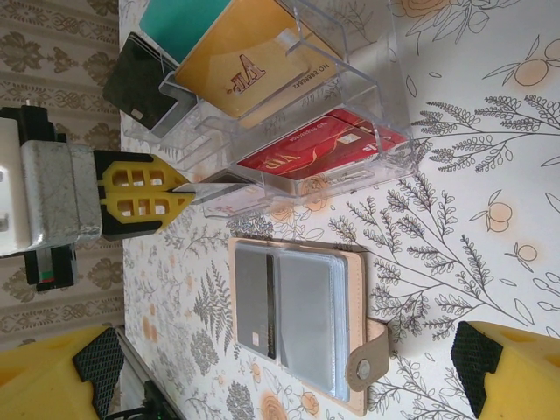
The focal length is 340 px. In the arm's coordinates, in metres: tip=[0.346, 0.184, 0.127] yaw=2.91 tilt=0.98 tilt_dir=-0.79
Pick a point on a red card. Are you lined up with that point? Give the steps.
Red card: at (315, 150)
Where the gripper would land, going straight down: (471, 282)
Error right in the image: about -0.073 m
Error up in the image: about 0.072 m
Image right, in the arm's axes = (cos(yaw), sin(yaw)) = (cos(2.91), sin(2.91)) = (-0.973, 0.230)
Image up, in the arm's axes = (-sin(yaw), cos(yaw)) = (-0.230, -0.973)
Move = error right * image right + error up * image up = -0.073 * (-0.973, 0.230) + 0.072 * (-0.230, -0.973) = (0.054, -0.087) m
Target = tip + move = (0.346, 0.184) + (0.054, -0.087) = (0.400, 0.097) m
Distance to move = sqrt(0.054^2 + (-0.087)^2) = 0.102 m
Lined up (within 0.02 m)? 0.102 >= 0.02, so no
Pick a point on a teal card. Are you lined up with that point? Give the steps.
Teal card: at (178, 17)
Where the gripper would land, going straight down: (471, 282)
Error right in the image: about -0.102 m
Error up in the image: about 0.142 m
Image right, in the arm's axes = (cos(yaw), sin(yaw)) = (cos(2.91), sin(2.91)) = (-0.973, 0.230)
Image up, in the arm's axes = (-sin(yaw), cos(yaw)) = (-0.230, -0.973)
Move = error right * image right + error up * image up = -0.102 * (-0.973, 0.230) + 0.142 * (-0.230, -0.973) = (0.067, -0.162) m
Target = tip + move = (0.346, 0.184) + (0.067, -0.162) = (0.413, 0.022) m
Distance to move = sqrt(0.067^2 + (-0.162)^2) = 0.175 m
Lined up (within 0.02 m)? 0.175 >= 0.02, so no
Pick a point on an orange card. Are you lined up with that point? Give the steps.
Orange card: at (246, 66)
Where the gripper would land, going straight down: (471, 282)
Error right in the image: about -0.076 m
Error up in the image: about 0.113 m
Image right, in the arm's axes = (cos(yaw), sin(yaw)) = (cos(2.91), sin(2.91)) = (-0.973, 0.230)
Image up, in the arm's axes = (-sin(yaw), cos(yaw)) = (-0.230, -0.973)
Move = error right * image right + error up * image up = -0.076 * (-0.973, 0.230) + 0.113 * (-0.230, -0.973) = (0.048, -0.127) m
Target = tip + move = (0.346, 0.184) + (0.048, -0.127) = (0.394, 0.057) m
Distance to move = sqrt(0.048^2 + (-0.127)^2) = 0.136 m
Lined up (within 0.02 m)? 0.136 >= 0.02, so no
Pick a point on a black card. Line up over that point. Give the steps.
Black card: at (141, 82)
Where the gripper would land, going straight down: (471, 282)
Error right in the image: about -0.170 m
Error up in the image: about 0.128 m
Image right, in the arm's axes = (cos(yaw), sin(yaw)) = (cos(2.91), sin(2.91)) = (-0.973, 0.230)
Image up, in the arm's axes = (-sin(yaw), cos(yaw)) = (-0.230, -0.973)
Move = error right * image right + error up * image up = -0.170 * (-0.973, 0.230) + 0.128 * (-0.230, -0.973) = (0.136, -0.164) m
Target = tip + move = (0.346, 0.184) + (0.136, -0.164) = (0.482, 0.020) m
Distance to move = sqrt(0.136^2 + (-0.164)^2) = 0.213 m
Already lined up (within 0.02 m)? 0.213 >= 0.02, so no
